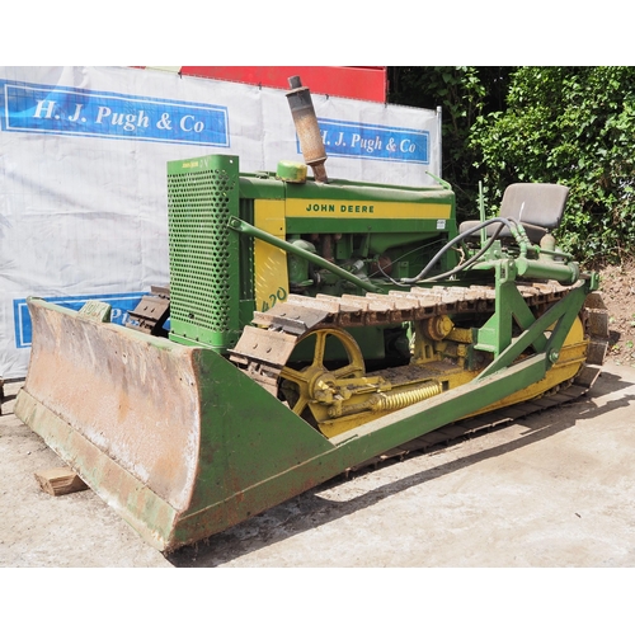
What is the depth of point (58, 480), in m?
3.928
